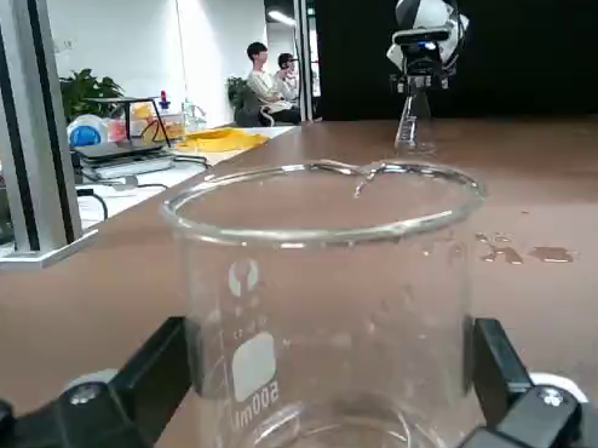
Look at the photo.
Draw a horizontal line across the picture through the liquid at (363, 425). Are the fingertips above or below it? above
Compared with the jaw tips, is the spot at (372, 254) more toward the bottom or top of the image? top
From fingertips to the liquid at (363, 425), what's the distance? 3.2 centimeters
